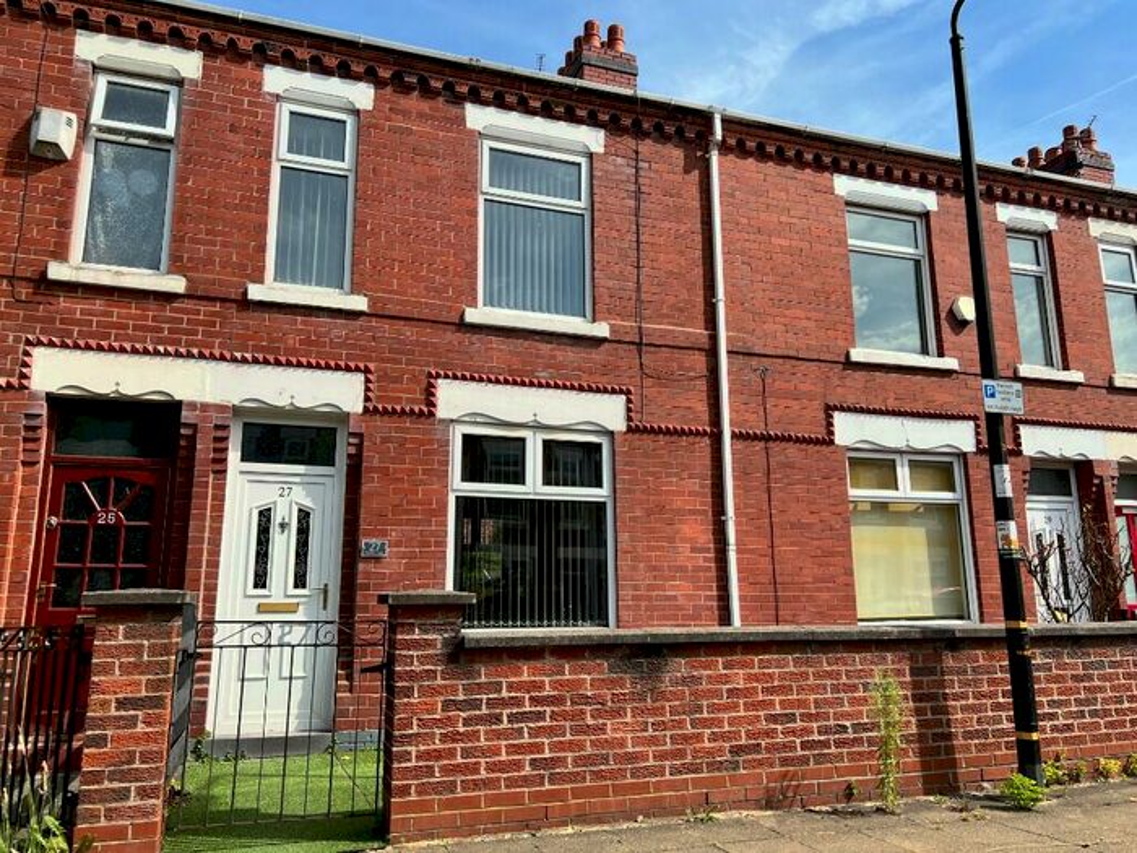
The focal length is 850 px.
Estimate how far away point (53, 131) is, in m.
6.43
